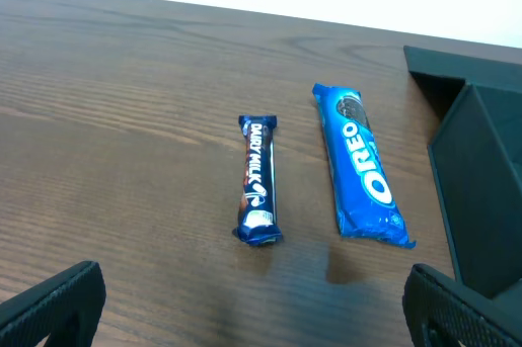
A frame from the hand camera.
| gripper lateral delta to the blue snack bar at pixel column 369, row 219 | 8.6 centimetres right |
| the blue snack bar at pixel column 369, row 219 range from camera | 24.0 centimetres |
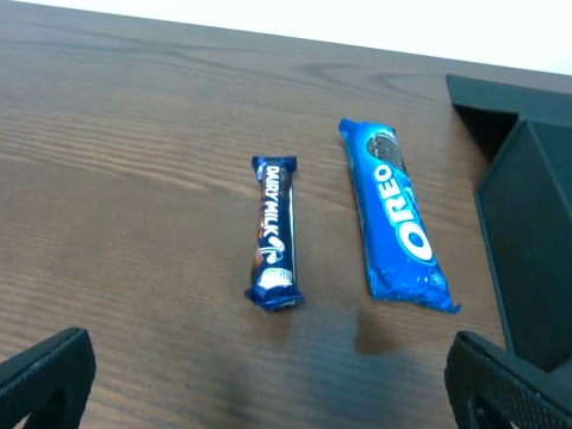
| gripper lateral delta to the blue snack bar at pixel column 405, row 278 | 8.7 centimetres right |
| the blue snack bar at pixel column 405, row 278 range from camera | 24.0 centimetres |
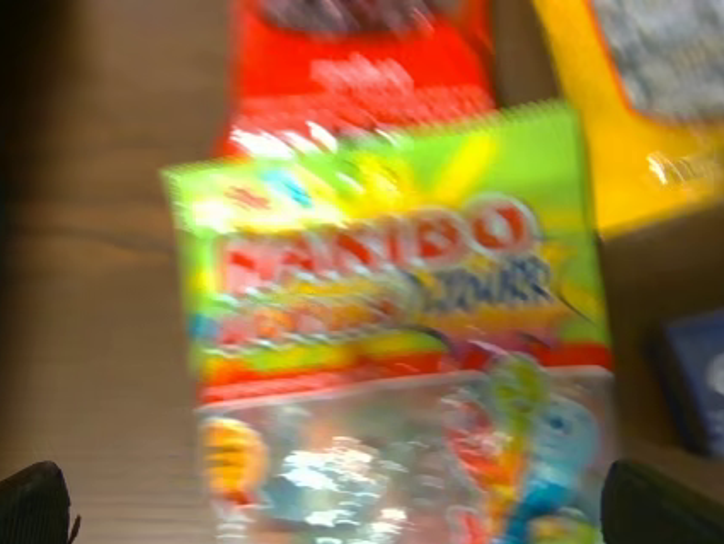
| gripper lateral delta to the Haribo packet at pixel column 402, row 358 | 2.3 centimetres right |
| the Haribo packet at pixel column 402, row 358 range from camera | 16.9 centimetres |
